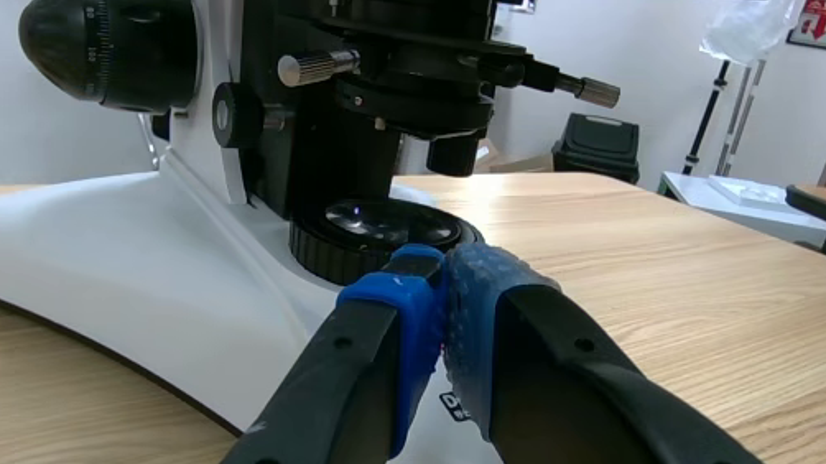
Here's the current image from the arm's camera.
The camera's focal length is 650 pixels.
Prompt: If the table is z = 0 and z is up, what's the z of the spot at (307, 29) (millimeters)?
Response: 141

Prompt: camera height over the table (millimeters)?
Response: 154

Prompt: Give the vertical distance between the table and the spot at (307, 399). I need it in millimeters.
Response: 108

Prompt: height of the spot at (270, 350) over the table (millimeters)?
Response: 52

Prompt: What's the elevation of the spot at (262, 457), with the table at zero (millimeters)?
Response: 107

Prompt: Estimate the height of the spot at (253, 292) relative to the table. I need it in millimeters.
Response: 62

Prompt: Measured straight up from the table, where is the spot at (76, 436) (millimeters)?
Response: 0

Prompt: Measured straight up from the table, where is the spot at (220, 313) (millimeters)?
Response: 53

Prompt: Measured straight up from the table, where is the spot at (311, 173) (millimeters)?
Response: 93

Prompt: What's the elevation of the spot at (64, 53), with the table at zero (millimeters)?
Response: 118

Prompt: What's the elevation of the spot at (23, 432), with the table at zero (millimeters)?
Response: 0

